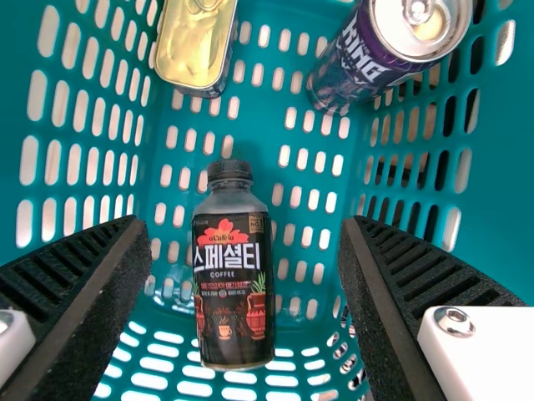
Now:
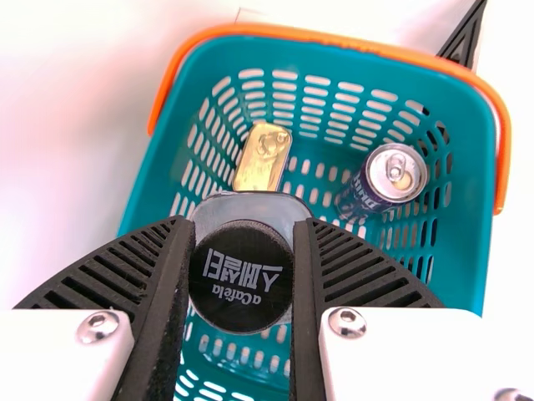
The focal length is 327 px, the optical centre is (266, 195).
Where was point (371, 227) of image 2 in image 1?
[357, 118]
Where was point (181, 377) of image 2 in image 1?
[121, 334]
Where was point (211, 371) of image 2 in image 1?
[163, 316]
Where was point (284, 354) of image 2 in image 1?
hidden
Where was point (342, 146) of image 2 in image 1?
[315, 1]
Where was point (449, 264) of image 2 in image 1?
[509, 158]
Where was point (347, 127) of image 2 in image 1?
out of view
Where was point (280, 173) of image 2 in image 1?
[226, 43]
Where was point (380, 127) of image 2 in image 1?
out of view
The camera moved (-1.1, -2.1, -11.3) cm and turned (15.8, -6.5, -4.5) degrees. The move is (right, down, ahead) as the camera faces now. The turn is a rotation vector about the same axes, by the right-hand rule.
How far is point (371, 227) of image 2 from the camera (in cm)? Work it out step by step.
Match in image 1: (357, 118)
Lens distortion: small
Corrected for the turn = (357, 118) rotated by (-15.8, 6.5, 4.5) degrees = (398, 217)
Disparity in x = 398 − 371 = 27 px
Pixels from centre = 398 − 266 = 132 px
Depth = (focal length × move right − pixels from centre × move ahead) / disparity = (327 × (-1.1) − 132 × (-11.3)) / 27 = (-359.7 − (-1491.6)) / 27 = 1131.9 / 27 = 41.9 cm
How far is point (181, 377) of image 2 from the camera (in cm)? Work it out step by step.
Match in image 1: (121, 334)
Lens distortion: small
Corrected for the turn = (121, 334) rotated by (-15.8, 6.5, 4.5) degrees = (128, 434)
Disparity in y = 434 − 377 = 57 px
Pixels from centre = 434 − 195 = 239 px
Depth = (focal length × move down − pixels from centre × move ahead) / disparity = (327 × (-2.1) − 239 × (-11.3)) / 57 = (-686.7 − (-2700.7)) / 57 = 2014 / 57 = 35.3 cm
